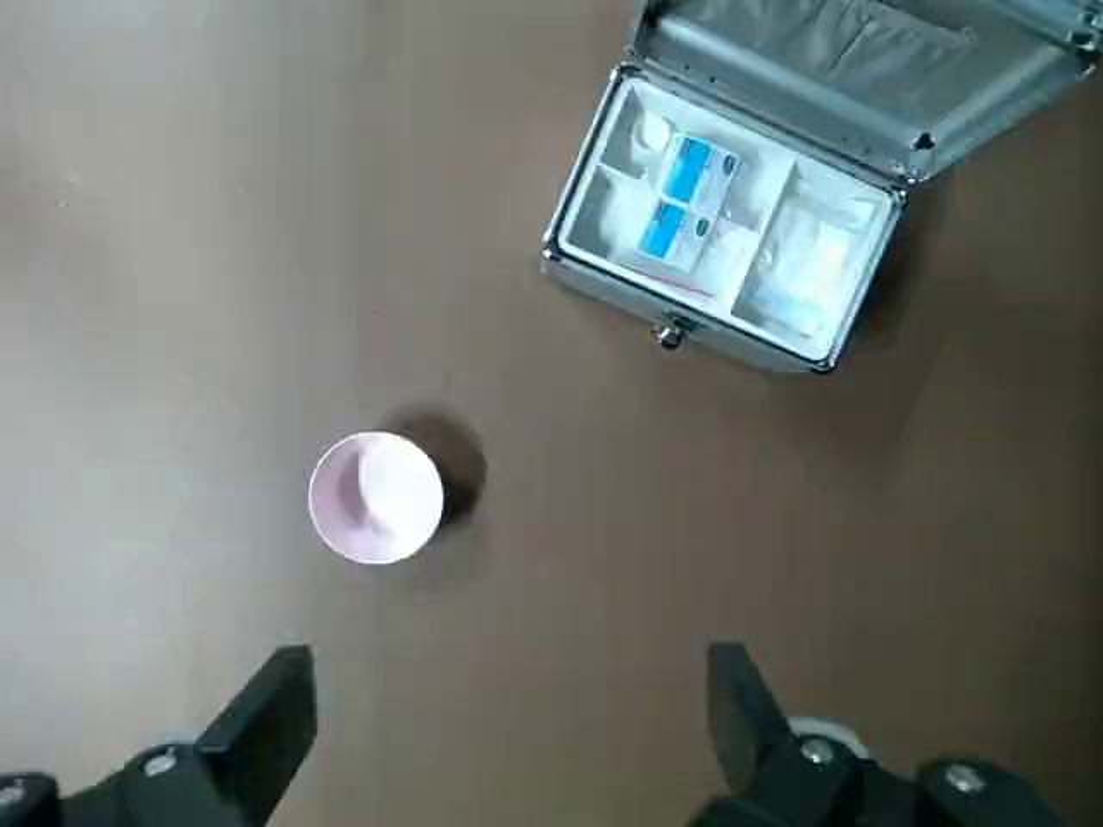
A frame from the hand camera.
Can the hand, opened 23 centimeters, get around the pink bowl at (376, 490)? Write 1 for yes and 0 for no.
1

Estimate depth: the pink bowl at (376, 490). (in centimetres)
63.5

